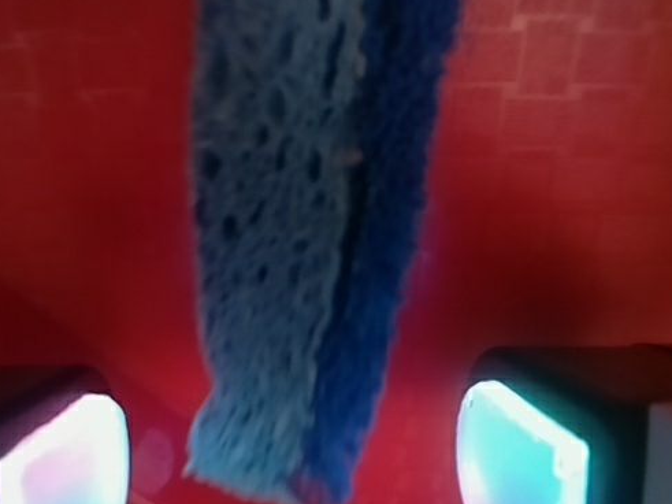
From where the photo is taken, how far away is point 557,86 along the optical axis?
0.066 m

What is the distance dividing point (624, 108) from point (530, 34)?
1.8 cm

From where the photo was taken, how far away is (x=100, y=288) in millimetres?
72

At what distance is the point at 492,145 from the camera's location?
6.9cm

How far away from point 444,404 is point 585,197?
0.043m

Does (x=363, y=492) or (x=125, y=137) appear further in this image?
(x=363, y=492)

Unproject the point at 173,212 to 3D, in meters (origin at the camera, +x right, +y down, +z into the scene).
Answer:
(-0.026, -0.006, 0.070)

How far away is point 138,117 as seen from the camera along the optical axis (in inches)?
2.51

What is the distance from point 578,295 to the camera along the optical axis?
7.9 cm

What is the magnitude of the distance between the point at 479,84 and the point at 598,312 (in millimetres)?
44

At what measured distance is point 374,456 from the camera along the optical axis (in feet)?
0.299

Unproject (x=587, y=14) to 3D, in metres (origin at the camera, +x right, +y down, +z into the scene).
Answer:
(0.035, -0.033, 0.062)

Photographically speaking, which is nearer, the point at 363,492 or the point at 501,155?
the point at 501,155

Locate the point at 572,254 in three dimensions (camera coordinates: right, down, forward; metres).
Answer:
(0.038, 0.000, 0.076)

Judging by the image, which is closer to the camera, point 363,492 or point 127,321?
point 127,321

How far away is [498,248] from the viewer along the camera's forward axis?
0.075 m

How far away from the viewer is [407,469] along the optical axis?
9.3cm

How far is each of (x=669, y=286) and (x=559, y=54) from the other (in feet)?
0.146

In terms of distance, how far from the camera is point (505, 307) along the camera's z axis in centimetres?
7.9
